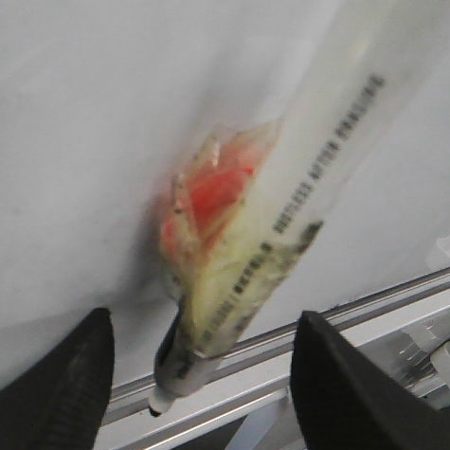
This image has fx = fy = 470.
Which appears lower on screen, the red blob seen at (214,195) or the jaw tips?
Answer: The jaw tips are lower in the image.
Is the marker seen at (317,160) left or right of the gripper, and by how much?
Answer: From here, 0.7 inches to the right.
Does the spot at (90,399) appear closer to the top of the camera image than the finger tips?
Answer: No.
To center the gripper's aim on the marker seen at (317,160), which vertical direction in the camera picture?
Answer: Nudge it up.
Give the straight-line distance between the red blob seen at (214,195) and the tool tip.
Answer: That's about 1.8 inches.
